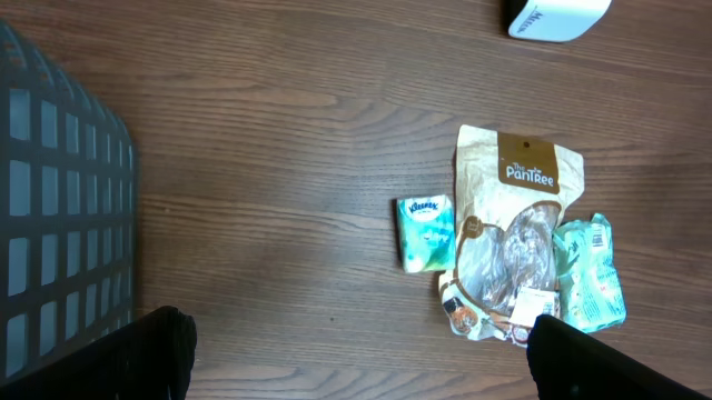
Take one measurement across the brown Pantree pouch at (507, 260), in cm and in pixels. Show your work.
Physical size ≈ 22.0 cm
Edge pixels: (498, 337), (524, 136)
Apparent size = sqrt((524 - 498)^2 + (337 - 136)^2) = 203 px
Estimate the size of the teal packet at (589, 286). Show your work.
Physical size ≈ 11.7 cm
Edge pixels: (577, 221), (597, 330)
Apparent size = sqrt((597 - 577)^2 + (330 - 221)^2) = 111 px
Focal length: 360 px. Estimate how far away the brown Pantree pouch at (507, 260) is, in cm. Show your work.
Depth = focal length * physical size / apparent size = 360 * 22.0 / 203 = 39.0 cm
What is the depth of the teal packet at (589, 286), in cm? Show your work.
Depth = focal length * physical size / apparent size = 360 * 11.7 / 111 = 37.9 cm
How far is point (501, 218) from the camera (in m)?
0.375
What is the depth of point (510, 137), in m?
0.405
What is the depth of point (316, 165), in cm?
37.7
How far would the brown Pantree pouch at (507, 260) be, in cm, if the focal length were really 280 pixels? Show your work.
Depth = focal length * physical size / apparent size = 280 * 22.0 / 203 = 30.3 cm
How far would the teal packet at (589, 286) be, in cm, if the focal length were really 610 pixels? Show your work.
Depth = focal length * physical size / apparent size = 610 * 11.7 / 111 = 64.3 cm
